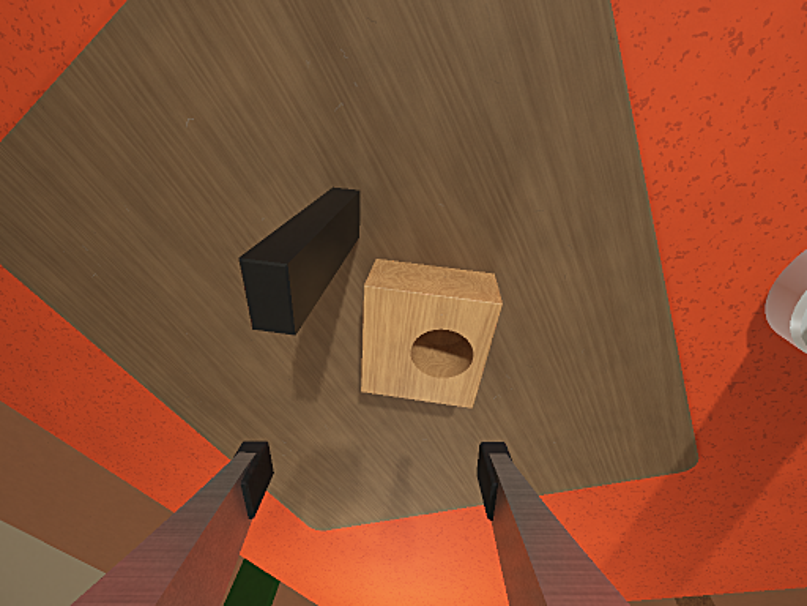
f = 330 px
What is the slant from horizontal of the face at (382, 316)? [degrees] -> 0°
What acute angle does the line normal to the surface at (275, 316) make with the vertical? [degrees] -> 0°
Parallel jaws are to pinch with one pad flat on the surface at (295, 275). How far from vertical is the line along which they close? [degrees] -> 88°
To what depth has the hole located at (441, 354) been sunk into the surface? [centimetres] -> 4 centimetres
